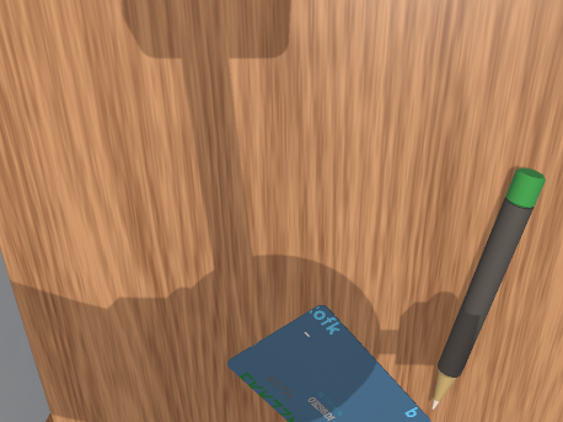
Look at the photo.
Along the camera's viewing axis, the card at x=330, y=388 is 24.7 centimetres out.
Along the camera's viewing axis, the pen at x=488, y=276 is 20.4 centimetres out.
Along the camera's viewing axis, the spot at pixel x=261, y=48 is 18.4 centimetres out.
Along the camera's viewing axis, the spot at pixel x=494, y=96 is 18.5 centimetres out.
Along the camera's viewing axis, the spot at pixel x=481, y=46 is 17.8 centimetres out.
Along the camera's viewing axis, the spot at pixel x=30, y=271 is 23.0 centimetres out.
